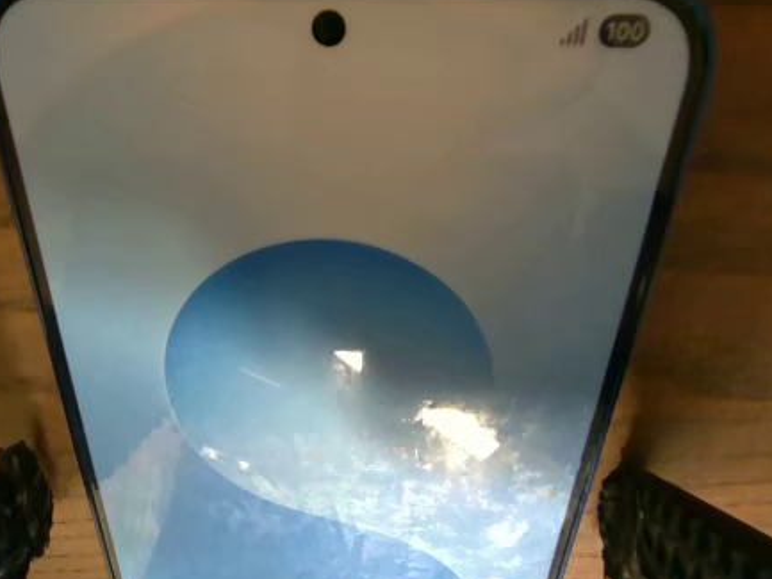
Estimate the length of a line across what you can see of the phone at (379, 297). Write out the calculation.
Actual size ≈ 8.4 cm
Endpoints: (38, 297), (642, 297)
Size in the image = 642 − 38 = 604 px
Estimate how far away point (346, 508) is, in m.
0.10
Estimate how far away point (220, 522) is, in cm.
10.0
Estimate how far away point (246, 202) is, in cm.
7.4
